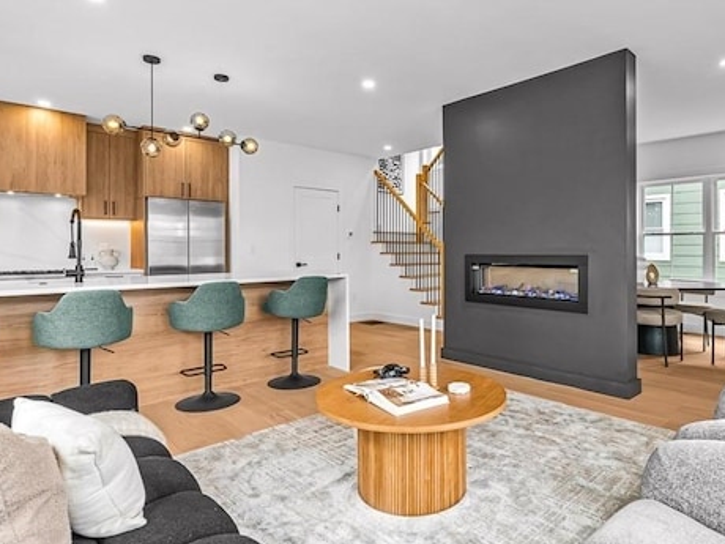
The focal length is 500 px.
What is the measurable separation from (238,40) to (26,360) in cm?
260

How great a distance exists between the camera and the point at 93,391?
2.41m

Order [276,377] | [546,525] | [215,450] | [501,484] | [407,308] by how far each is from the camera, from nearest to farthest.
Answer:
1. [546,525]
2. [501,484]
3. [215,450]
4. [276,377]
5. [407,308]

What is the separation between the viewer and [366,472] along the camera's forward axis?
89.3 inches

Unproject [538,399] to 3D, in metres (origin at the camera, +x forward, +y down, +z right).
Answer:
(3.69, 0.97, 1.34)

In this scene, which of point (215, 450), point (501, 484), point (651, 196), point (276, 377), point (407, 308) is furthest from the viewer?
point (407, 308)

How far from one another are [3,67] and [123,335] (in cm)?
264

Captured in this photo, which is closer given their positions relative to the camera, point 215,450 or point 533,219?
point 215,450

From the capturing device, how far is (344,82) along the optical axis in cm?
457

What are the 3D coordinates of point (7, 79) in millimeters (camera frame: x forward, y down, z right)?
(4703, -1688, -3079)

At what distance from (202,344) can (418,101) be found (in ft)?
10.1

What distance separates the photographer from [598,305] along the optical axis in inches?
151

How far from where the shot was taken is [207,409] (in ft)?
12.4

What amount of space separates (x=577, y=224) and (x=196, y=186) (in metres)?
4.79

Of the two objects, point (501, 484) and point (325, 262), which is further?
point (325, 262)

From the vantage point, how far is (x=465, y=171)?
490 cm

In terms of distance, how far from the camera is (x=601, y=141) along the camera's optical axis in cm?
375

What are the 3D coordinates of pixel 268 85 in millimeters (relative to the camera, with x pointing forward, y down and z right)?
(4712, -1725, -851)

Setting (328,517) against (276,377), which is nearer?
(328,517)

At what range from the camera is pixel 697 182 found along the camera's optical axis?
6102 mm

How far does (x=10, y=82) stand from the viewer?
4789mm

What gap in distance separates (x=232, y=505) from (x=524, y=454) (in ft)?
4.98

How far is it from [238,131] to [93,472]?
590 cm
